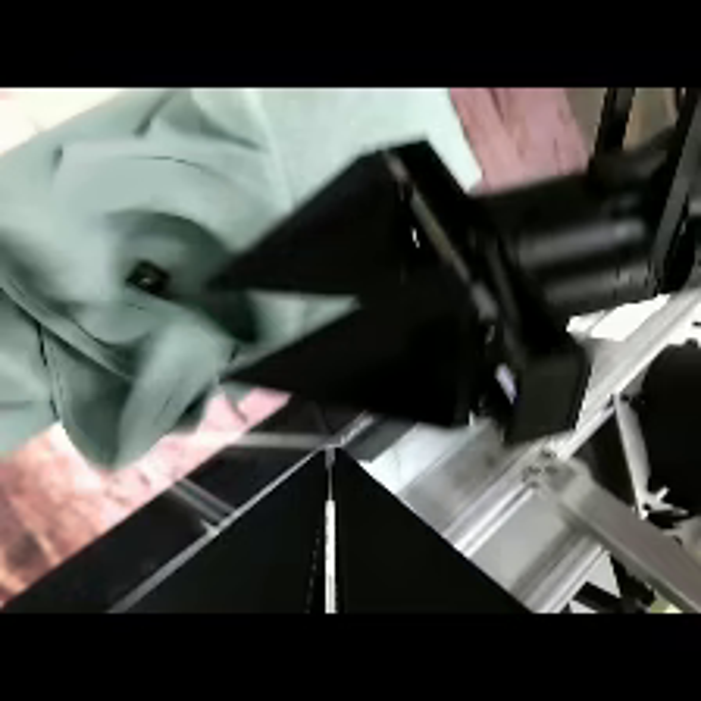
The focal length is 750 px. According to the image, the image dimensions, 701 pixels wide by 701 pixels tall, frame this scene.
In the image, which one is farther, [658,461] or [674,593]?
[658,461]

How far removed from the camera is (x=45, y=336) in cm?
36.4

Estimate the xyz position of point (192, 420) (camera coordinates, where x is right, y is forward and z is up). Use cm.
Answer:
(-7.6, 42.8, -3.3)

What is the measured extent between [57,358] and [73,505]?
0.272 ft

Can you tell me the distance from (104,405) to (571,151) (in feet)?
1.33

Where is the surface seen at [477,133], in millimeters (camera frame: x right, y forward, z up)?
(104, 519, 159)

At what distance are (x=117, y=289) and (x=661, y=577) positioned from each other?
1.204 feet

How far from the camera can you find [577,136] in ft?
1.92

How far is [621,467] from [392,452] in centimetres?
27.6

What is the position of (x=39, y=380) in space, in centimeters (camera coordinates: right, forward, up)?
(-14.0, 36.7, -0.9)

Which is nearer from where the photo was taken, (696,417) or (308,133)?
(308,133)

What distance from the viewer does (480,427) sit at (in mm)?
569

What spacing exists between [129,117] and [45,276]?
3.43 inches

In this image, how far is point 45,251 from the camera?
0.36 metres

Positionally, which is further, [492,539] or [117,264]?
[492,539]

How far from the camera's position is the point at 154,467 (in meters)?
0.42

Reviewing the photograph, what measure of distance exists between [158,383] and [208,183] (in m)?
0.11

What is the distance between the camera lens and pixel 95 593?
417mm

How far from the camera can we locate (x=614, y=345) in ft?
2.18

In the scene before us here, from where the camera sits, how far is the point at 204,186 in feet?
1.32

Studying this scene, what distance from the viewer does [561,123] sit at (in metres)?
0.57
